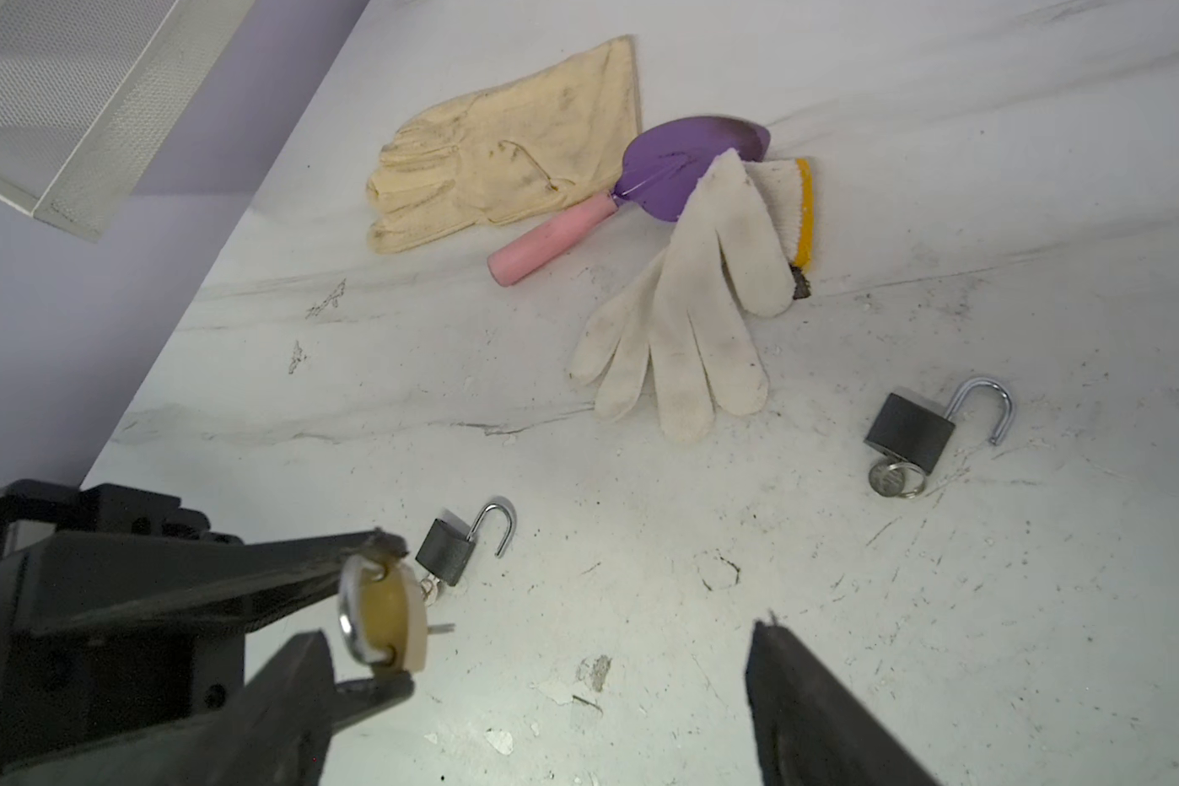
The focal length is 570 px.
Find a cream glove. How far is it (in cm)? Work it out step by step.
Position in the image: (505, 154)
Edge pixels: (370, 204), (638, 105)
Size in pixels = sqrt((638 - 370)^2 + (204 - 105)^2) = 286 px
True size ≈ 24.2 cm
Distance = focal length * true size / size in pixels = 570 * 24.2 / 286 = 48.2 cm
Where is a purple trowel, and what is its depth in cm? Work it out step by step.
Position in the image: (669, 158)
Edge pixels: (506, 286), (738, 119)
Size in pixels = sqrt((738 - 506)^2 + (286 - 119)^2) = 286 px
True size ≈ 19.4 cm
Distance = focal length * true size / size in pixels = 570 * 19.4 / 286 = 38.7 cm
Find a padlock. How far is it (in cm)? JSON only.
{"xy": [910, 432], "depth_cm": 29.2}
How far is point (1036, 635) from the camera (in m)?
0.257
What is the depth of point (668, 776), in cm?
29.1
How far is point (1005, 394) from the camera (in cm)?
28.8
